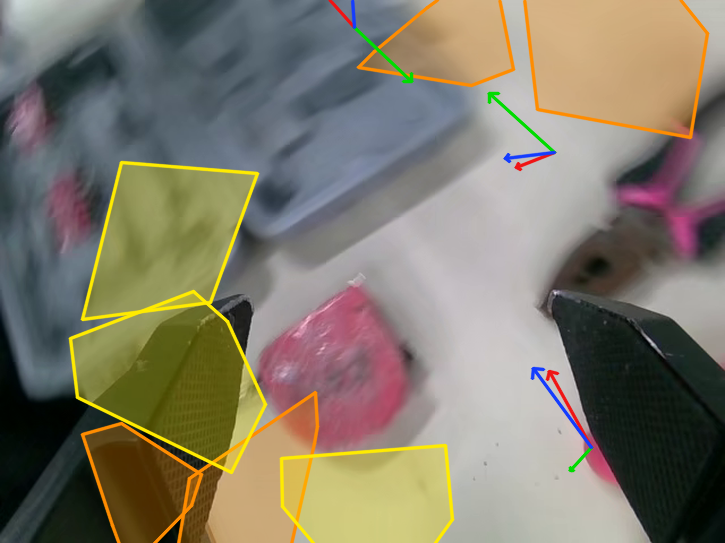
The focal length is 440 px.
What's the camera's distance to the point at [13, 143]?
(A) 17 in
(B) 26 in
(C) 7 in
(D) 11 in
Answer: D
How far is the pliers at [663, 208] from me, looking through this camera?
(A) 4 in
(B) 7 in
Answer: B
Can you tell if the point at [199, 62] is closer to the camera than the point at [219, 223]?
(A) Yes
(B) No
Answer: B
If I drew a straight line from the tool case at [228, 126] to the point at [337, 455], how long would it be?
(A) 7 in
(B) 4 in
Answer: A
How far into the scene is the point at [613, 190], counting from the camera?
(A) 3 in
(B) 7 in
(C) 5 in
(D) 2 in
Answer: B
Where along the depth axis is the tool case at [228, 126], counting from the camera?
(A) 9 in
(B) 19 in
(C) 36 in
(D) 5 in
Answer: A
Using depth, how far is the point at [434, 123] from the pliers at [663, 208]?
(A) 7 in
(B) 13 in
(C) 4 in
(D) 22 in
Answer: C
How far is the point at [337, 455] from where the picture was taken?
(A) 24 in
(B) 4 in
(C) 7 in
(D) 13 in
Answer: C
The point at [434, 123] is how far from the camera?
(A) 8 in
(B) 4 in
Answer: A
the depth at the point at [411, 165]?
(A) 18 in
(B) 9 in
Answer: B
